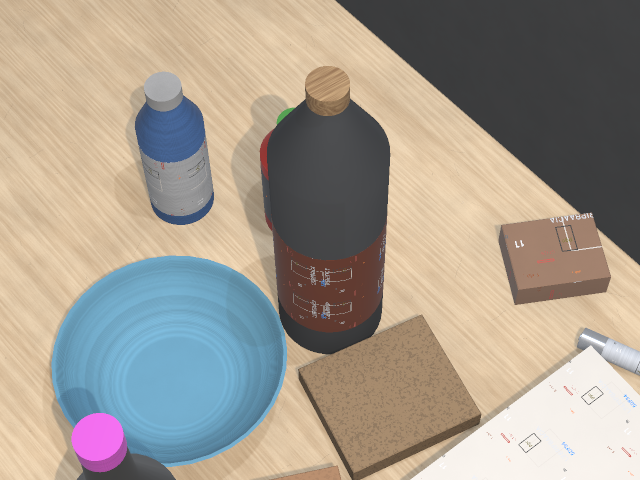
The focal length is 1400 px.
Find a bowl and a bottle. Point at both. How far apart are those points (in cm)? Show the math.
Bowl: pixel (172, 357), depth ~ 116.5 cm
Bottle: pixel (174, 152), depth ~ 114.3 cm
Gap in the image plane ~ 17.0 cm
Depth gap = 116.5 - 114.3 = 2.2 cm
Total distance = sqrt(gap in the image plane**2 + depth gap**2) = sqrt(17.0**2 + 2.2**2) = 17.1 cm
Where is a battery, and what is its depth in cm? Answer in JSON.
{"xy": [611, 350], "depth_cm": 114.9}
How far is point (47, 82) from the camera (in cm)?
132.3
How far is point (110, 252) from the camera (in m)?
1.224
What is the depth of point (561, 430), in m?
1.101
